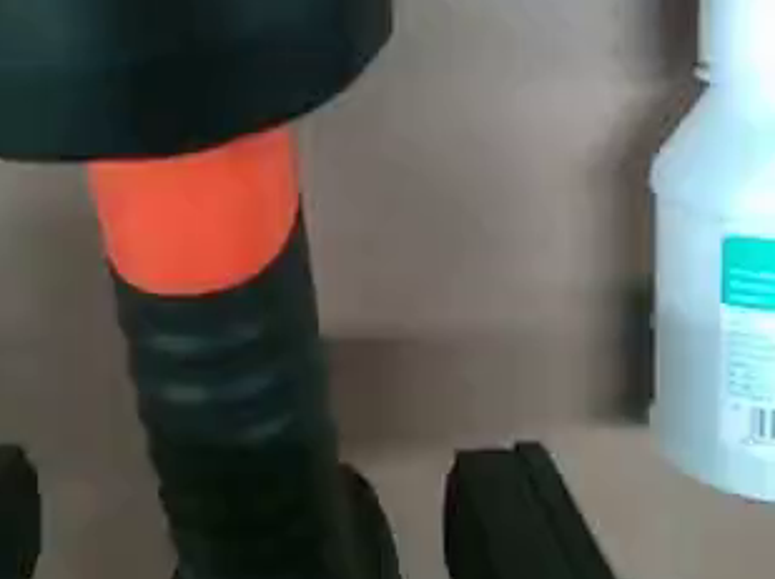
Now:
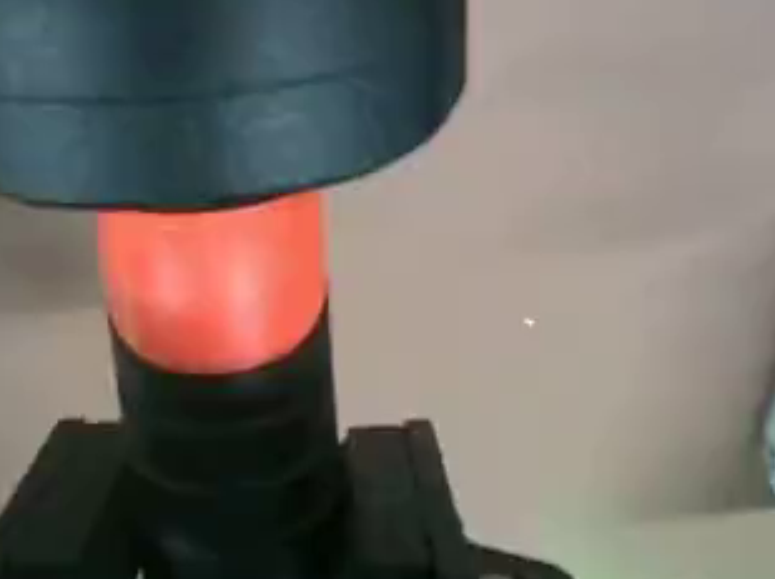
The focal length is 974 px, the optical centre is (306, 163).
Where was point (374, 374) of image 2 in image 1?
out of view
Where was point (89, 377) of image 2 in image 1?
out of view
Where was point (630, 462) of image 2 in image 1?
out of view
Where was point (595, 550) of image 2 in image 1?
out of view
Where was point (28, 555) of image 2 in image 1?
on the gripper
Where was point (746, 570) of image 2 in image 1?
out of view
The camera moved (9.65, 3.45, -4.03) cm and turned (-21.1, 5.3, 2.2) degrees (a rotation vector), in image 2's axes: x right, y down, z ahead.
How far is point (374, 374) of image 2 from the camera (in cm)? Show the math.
In image 1: out of view, so can't triangulate
Depth ≈ 39.5 cm
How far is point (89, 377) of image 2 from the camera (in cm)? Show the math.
In image 1: out of view, so can't triangulate
Depth ≈ 38.2 cm
